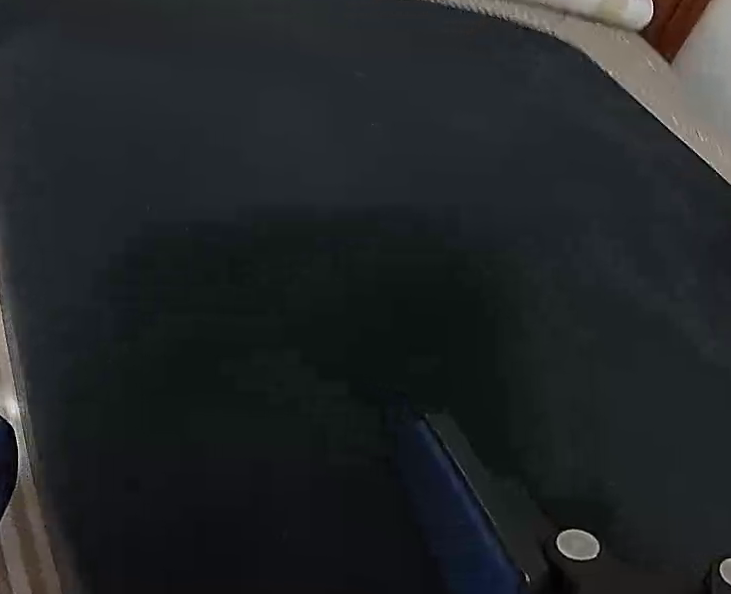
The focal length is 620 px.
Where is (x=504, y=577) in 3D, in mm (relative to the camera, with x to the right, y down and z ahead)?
(21, 39, 79)

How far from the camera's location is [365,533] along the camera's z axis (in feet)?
0.391

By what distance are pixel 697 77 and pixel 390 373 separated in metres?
0.690

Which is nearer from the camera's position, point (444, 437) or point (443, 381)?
point (444, 437)

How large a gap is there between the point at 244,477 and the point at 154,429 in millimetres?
21

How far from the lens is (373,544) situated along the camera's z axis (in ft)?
0.388

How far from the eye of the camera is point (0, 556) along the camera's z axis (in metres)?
0.121

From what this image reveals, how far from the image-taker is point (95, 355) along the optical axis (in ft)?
0.398

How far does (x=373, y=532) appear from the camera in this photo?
0.120m

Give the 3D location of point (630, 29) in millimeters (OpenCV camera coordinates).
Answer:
(295, -266, 562)

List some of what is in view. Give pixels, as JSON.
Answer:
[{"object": "dark navy garment", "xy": [370, 186]}]

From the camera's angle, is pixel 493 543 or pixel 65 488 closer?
pixel 493 543

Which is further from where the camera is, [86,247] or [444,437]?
[86,247]

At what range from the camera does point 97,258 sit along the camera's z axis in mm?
133

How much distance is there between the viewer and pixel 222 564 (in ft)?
0.351

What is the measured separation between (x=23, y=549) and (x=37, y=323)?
59 millimetres

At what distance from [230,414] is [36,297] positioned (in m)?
0.052

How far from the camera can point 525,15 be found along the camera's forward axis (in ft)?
1.449
